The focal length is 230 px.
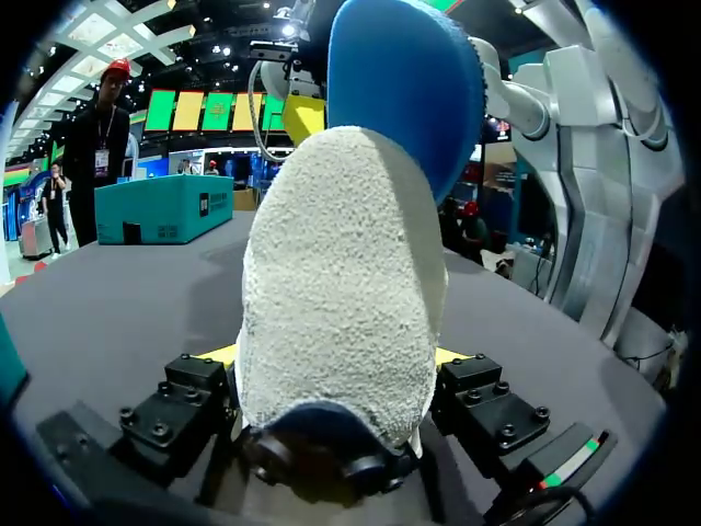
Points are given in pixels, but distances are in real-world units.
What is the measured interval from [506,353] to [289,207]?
0.707 feet

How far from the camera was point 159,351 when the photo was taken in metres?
0.124

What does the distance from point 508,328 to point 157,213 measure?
604mm

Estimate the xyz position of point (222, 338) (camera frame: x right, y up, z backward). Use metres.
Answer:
(-0.095, -0.060, -0.159)

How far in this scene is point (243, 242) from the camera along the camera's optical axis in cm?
44.0

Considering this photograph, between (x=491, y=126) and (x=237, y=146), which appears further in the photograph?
(x=237, y=146)

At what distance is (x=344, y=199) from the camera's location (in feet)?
0.182

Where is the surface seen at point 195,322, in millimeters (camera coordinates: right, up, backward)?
(-130, -53, -170)

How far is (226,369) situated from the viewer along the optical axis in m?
0.072

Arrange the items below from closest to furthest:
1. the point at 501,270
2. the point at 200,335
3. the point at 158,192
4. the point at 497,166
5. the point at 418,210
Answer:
1. the point at 418,210
2. the point at 200,335
3. the point at 158,192
4. the point at 501,270
5. the point at 497,166

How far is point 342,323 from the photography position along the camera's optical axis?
53mm

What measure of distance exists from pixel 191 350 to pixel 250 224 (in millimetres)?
566

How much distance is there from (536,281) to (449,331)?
1.030 m

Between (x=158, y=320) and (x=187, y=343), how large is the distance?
0.171ft

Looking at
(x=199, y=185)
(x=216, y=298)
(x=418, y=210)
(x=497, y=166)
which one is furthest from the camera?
(x=497, y=166)

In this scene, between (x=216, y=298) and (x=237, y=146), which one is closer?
(x=216, y=298)

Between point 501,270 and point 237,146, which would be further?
point 237,146

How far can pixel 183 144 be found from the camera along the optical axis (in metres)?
3.970

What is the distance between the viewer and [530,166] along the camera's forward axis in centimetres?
45.7

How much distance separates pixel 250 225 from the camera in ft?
2.037

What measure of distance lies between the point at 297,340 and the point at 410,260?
34mm

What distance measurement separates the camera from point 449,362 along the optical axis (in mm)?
73

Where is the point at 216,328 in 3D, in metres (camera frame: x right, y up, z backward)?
(-0.106, -0.055, -0.169)
